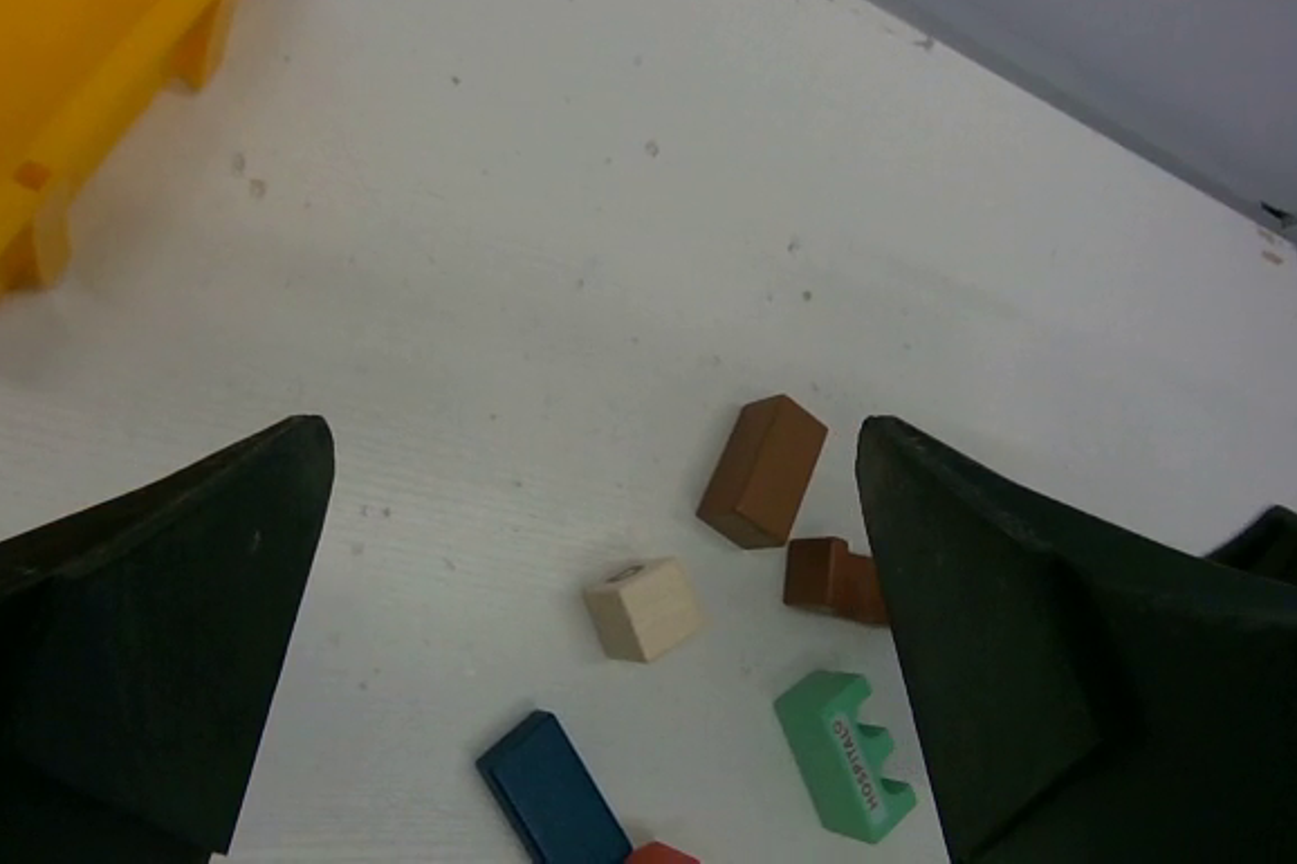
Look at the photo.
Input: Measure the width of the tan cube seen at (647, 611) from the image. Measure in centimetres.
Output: 3.9 centimetres
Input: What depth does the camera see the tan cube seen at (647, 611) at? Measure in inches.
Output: 13.0 inches
